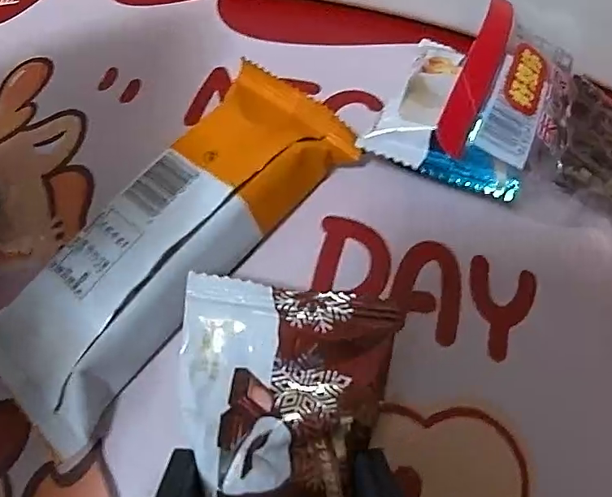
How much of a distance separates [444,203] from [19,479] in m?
0.16

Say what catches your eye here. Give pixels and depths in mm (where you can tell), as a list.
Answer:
- orange-white pack (178, 227): 131 mm
- red-blue pack (487, 114): 139 mm
- brown packet (315, 392): 107 mm
- dark clear bag (607, 155)

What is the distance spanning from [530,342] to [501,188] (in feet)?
0.15

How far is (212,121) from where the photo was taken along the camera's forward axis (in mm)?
149

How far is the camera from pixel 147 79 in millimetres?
184

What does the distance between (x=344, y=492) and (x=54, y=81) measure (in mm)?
193

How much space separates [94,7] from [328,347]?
20.6cm

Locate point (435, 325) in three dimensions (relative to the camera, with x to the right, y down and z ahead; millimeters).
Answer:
(37, 21, 139)

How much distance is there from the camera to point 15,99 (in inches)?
7.23

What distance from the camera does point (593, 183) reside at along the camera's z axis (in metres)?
0.14

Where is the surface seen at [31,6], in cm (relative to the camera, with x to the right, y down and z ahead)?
(-14.3, -13.9, 21.8)

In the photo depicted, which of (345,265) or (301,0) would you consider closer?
(345,265)

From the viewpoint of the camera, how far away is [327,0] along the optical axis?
0.662ft

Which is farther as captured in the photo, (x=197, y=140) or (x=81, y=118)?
(x=81, y=118)

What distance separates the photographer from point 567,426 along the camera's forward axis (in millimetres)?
126

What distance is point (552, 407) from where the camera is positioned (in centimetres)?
12.8

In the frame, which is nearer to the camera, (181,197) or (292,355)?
(292,355)

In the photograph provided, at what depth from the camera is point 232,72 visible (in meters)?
0.18
